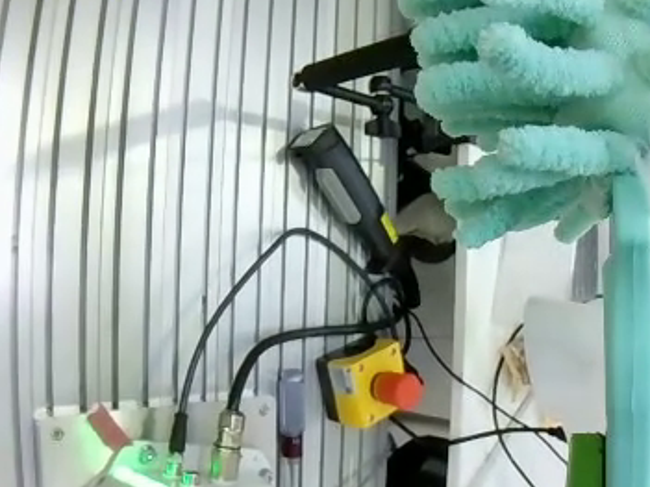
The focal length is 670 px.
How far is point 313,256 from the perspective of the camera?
657 millimetres

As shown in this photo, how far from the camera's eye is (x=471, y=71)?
0.443 ft

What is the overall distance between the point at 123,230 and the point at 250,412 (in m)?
0.196

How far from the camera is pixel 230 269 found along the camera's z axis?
586mm

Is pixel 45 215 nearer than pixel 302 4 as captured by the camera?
Yes

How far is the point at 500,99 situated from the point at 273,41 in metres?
0.529

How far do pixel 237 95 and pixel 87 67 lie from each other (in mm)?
146

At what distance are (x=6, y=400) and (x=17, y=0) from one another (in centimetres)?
30.0

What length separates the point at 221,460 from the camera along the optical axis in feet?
1.759

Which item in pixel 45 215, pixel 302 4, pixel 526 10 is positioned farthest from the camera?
pixel 302 4

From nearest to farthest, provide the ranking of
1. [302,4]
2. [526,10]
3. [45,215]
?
[526,10]
[45,215]
[302,4]

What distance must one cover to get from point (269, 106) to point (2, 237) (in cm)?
27.5

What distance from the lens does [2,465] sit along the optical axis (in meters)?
0.444

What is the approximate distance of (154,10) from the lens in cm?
53.7

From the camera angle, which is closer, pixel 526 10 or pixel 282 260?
pixel 526 10

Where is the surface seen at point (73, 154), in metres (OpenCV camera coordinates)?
(-0.196, -0.072, 0.496)

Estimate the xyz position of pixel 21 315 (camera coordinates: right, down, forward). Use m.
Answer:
(-0.230, 0.050, 0.468)

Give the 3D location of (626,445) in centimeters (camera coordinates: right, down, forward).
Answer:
(5.6, 3.7, 11.2)

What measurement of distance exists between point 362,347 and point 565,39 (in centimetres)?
56.4

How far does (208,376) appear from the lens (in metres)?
0.566

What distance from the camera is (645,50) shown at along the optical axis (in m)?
0.120

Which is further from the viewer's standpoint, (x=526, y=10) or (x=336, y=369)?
(x=336, y=369)

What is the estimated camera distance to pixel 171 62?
55.0 cm
